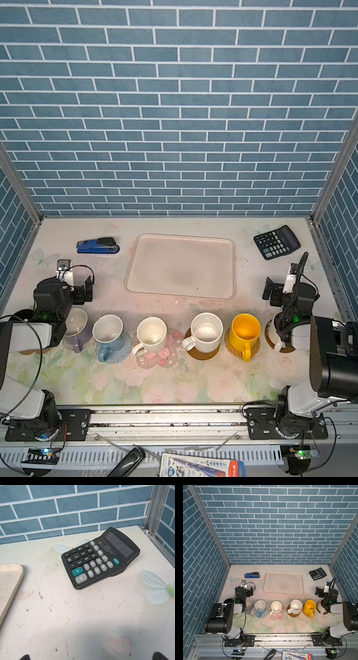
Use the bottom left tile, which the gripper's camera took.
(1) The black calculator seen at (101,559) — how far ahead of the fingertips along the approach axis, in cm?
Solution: 19.9 cm or so.
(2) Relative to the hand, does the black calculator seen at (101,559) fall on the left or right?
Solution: Right!
